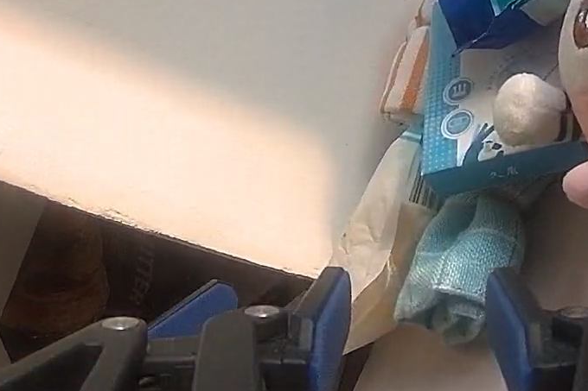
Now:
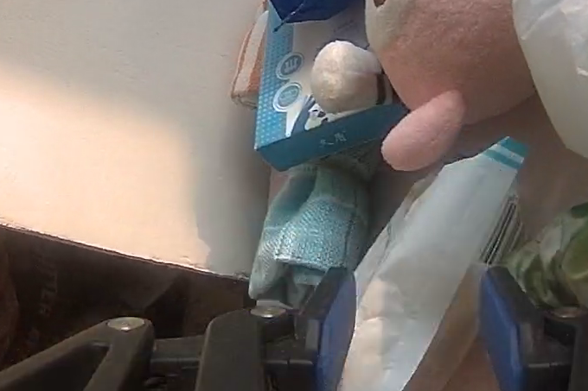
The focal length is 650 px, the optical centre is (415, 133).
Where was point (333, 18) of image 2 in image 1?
[507, 47]
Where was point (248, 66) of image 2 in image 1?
[401, 82]
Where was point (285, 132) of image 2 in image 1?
[456, 161]
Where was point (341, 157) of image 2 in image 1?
[506, 189]
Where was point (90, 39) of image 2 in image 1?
[234, 40]
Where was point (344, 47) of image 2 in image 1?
[532, 82]
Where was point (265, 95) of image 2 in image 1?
[432, 119]
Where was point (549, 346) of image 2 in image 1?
on the gripper
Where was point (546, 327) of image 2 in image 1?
on the gripper
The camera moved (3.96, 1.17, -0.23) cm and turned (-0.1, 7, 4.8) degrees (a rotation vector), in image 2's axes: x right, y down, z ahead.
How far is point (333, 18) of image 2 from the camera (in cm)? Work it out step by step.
Same point in image 1: (507, 47)
Lens distortion: small
Without the rotation = (507, 47) rotated by (0.1, -7, -4.8) degrees = (420, 43)
Shift in x = 420 - 333 = 87 px
Pixels from centre = 420 - 415 = 5 px
Depth = (focal length × move right - pixels from centre × move ahead) / shift = (650 × 3.96 - 5 × (-0.23)) / 87 = (2574 - (-1.15)) / 87 = 2575.15 / 87 = 29.6 cm
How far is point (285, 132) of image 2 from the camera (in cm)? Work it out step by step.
Same point in image 1: (456, 161)
Lens distortion: small
Without the rotation = (456, 161) rotated by (0.1, -7, -4.8) degrees = (379, 160)
Shift in x = 379 - 285 = 94 px
Pixels from centre = 379 - 415 = -36 px
Depth = (focal length × move right - pixels from centre × move ahead) / shift = (650 × 3.96 - (-36) × (-0.23)) / 94 = (2574 - 8.28) / 94 = 2565.72 / 94 = 27.3 cm
